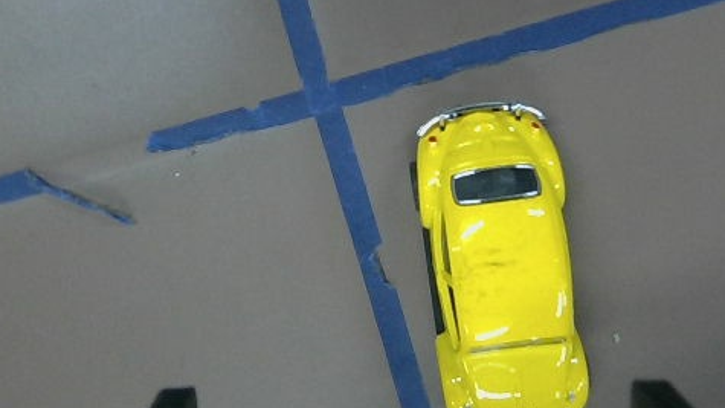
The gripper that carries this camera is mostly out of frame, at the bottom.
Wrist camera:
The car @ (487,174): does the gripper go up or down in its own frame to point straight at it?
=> Up
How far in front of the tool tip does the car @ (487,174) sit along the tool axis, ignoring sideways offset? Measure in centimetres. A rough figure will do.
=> Approx. 6 cm
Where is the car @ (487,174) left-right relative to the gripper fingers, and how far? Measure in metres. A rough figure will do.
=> 0.03 m to the right
